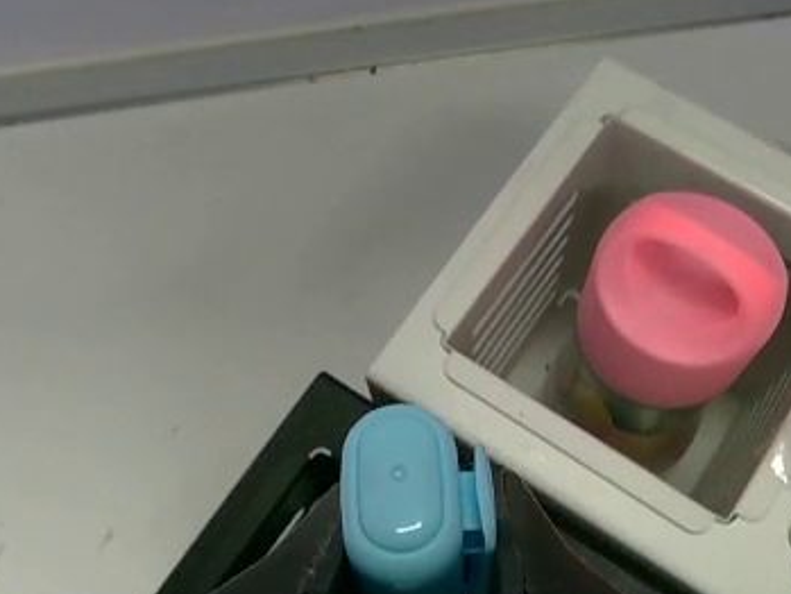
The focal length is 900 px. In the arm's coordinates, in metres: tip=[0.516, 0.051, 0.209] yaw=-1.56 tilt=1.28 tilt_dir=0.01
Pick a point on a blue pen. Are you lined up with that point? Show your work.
Blue pen: pixel (420, 522)
Going straight down, the gripper lands at: (430, 496)
Gap right in the picture ≈ 0.001 m
Gap up in the picture ≈ -0.015 m
Picture right, in the arm's axes = (cos(yaw), sin(yaw)) = (cos(-1.56), sin(-1.56)) = (0.011, -1.000)
Picture up, in the arm's axes = (-sin(yaw), cos(yaw)) = (1.000, 0.011)
Move = gap right · picture right + gap up · picture up = 0.001 · (0.011, -1.000) + (-0.015) · (1.000, 0.011) = (-0.015, -0.001) m
New position = tip + move = (0.516, 0.051) + (-0.015, -0.001) = (0.501, 0.050) m
Length of the move = √((-0.015)² + (-0.001)²) = 0.015 m
Lined up (within 0.02 m)? 0.015 < 0.02, so yes
